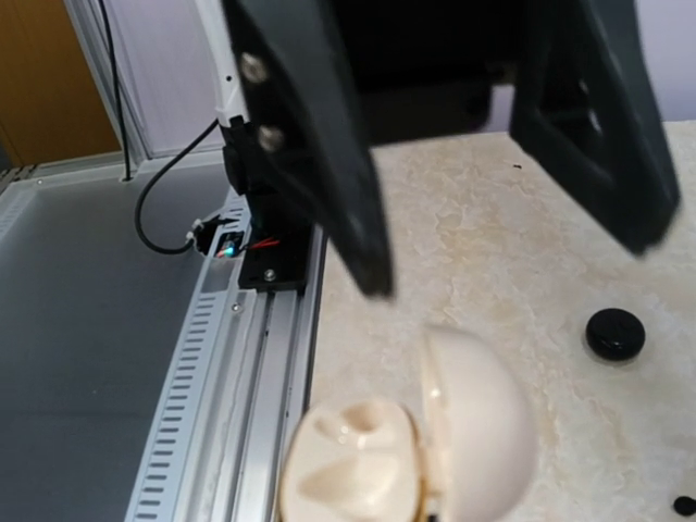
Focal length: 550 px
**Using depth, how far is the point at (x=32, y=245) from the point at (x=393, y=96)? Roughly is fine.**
approximately 68 centimeters

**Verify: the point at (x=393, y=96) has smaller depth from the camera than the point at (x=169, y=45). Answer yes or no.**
yes

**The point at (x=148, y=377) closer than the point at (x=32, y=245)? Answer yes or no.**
yes

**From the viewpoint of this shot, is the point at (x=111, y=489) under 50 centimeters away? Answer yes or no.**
yes

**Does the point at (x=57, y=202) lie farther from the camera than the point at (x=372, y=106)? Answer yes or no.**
yes

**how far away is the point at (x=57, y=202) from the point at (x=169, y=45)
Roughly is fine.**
approximately 28 centimeters

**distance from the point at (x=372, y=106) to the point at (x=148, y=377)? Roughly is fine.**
approximately 41 centimeters

